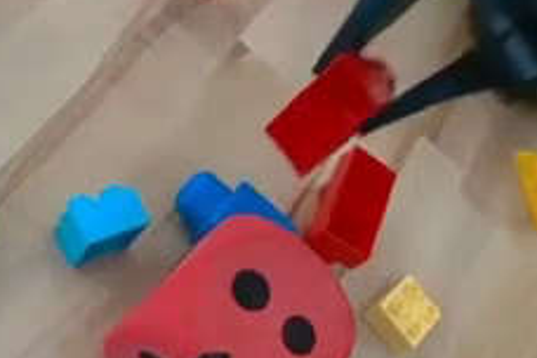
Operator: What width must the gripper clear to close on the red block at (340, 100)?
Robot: 3.0 cm
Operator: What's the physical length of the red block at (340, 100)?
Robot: 6.1 cm
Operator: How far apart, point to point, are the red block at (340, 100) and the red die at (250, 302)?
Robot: 10.4 cm
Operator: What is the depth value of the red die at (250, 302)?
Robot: 31.2 cm
